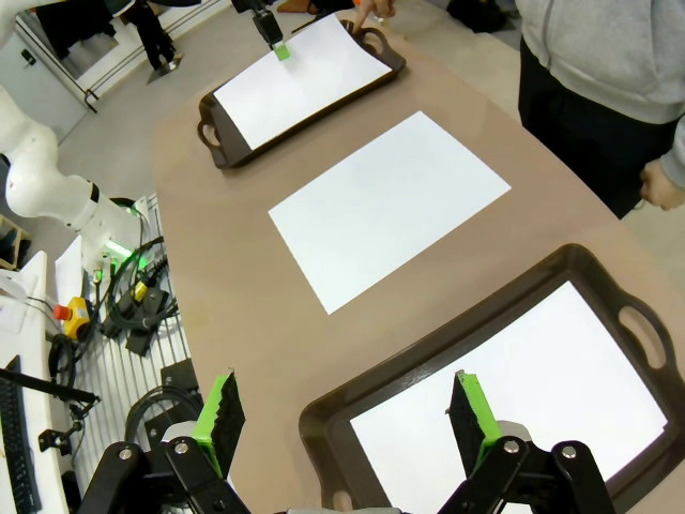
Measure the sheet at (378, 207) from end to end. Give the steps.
Physical span ~ 29.4 cm
Edge pixels: (298, 262), (467, 148)
Apparent span = sqrt((467 - 298)**2 + (262 - 148)**2) = 204 px
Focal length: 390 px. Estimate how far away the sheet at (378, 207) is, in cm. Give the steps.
Depth = focal length * physical span / apparent span = 390 * 29.4 / 204 = 56.2 cm
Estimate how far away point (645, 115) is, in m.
0.418
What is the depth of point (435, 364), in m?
0.409
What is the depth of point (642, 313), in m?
0.331
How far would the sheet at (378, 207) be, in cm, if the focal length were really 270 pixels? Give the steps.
Depth = focal length * physical span / apparent span = 270 * 29.4 / 204 = 38.9 cm
